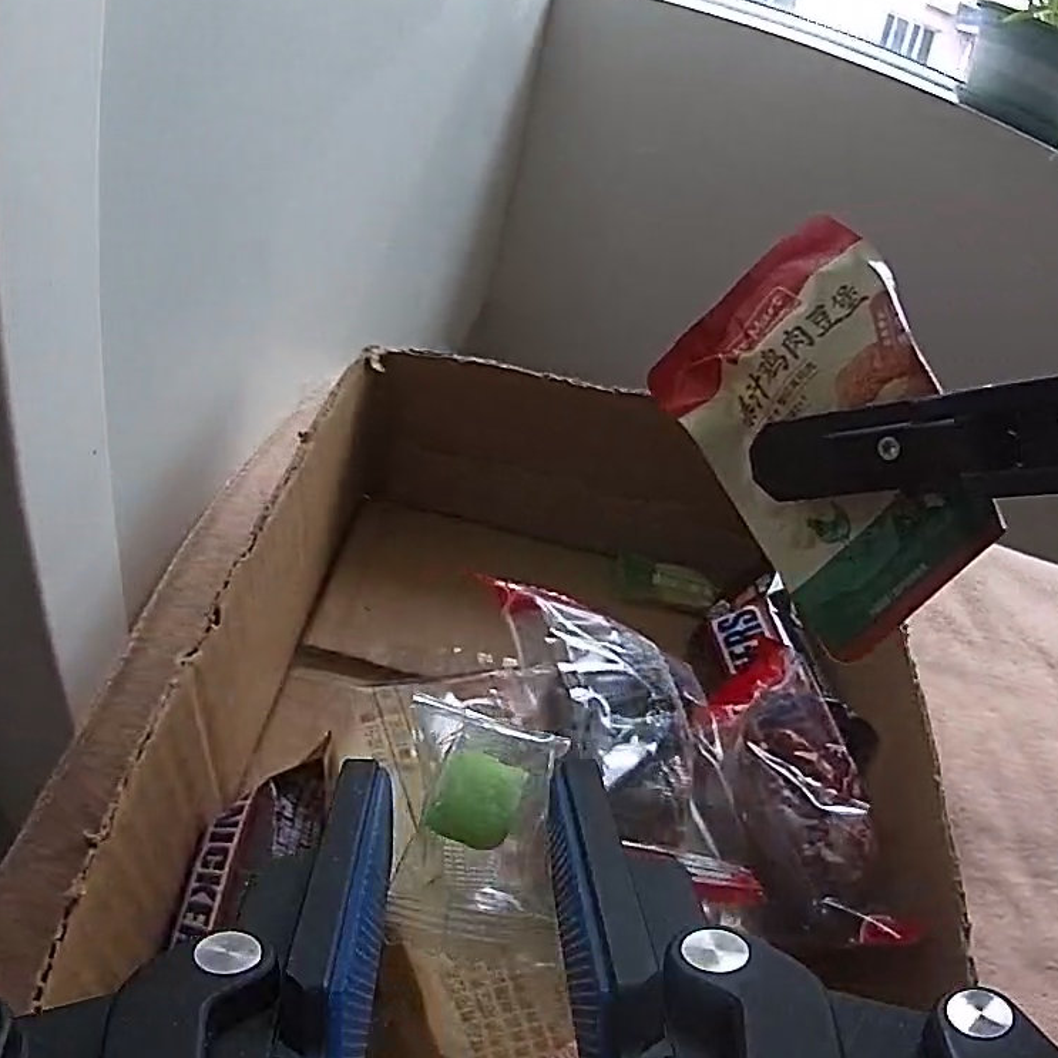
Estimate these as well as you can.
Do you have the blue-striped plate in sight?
nope
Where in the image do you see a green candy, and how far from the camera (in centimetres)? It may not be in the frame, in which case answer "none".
<477, 800>, 11.9 centimetres
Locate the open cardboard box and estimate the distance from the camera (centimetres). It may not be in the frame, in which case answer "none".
<175, 698>, 16.8 centimetres
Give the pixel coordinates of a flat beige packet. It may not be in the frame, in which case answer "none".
<489, 1040>
